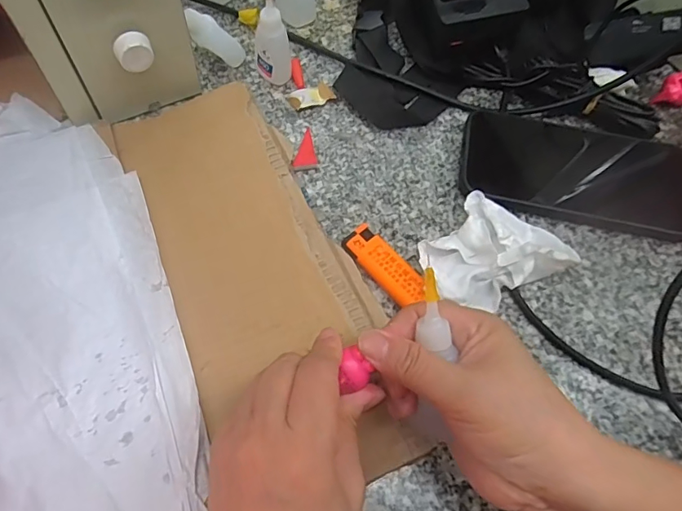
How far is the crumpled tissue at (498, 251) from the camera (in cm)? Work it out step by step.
Opposite edges: (444, 299), (524, 221)
Actual size ≈ 7.3 cm
Size in pixels = √((524 − 444)² + (299 − 221)²) = 112 px
Focal length ≈ 480 px
Distance from the camera = focal length × actual size ÷ size in pixels = 480 × 7.3 ÷ 112 = 31.3 cm
